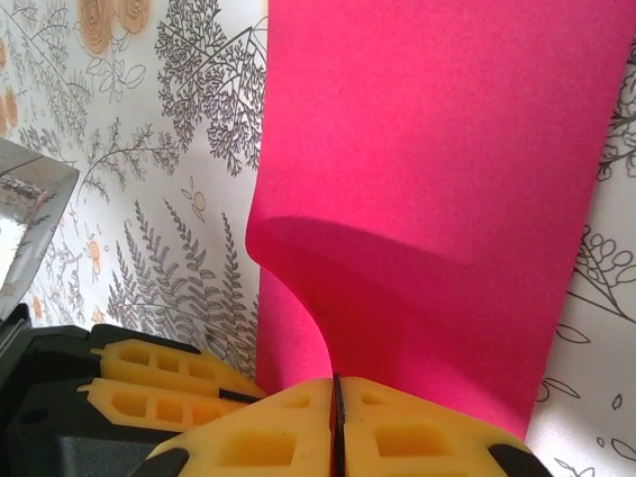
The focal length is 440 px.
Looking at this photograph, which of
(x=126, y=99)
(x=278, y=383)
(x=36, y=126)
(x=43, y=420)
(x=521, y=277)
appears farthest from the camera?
(x=36, y=126)

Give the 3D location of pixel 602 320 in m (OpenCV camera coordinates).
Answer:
(0.054, 0.016, 0.082)

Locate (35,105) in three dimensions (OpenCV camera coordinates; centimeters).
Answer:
(-18.8, -8.8, 29.2)

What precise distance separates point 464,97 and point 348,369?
0.083m

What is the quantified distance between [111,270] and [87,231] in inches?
1.40

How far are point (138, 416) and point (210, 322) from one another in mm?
56

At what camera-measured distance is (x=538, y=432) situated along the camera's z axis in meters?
0.094

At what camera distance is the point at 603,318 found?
81 mm

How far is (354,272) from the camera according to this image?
123 millimetres

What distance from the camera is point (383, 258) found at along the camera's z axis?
11.5 cm

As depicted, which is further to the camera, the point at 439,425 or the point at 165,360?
the point at 165,360

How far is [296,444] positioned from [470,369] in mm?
52

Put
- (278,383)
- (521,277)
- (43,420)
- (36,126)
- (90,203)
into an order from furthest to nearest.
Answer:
(36,126), (90,203), (278,383), (43,420), (521,277)

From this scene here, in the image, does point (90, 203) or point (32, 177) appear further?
point (90, 203)

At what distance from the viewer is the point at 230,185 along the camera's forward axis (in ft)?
0.513

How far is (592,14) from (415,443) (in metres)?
0.080

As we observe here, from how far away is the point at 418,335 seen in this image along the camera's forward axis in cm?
11.1

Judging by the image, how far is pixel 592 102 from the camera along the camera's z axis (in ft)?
0.250

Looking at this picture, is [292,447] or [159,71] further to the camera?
[159,71]

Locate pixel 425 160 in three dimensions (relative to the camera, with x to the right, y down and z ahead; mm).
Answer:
(25, -18, 102)

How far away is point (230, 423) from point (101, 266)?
0.718 feet

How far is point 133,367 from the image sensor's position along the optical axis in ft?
0.478

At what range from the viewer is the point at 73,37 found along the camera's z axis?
23.1cm
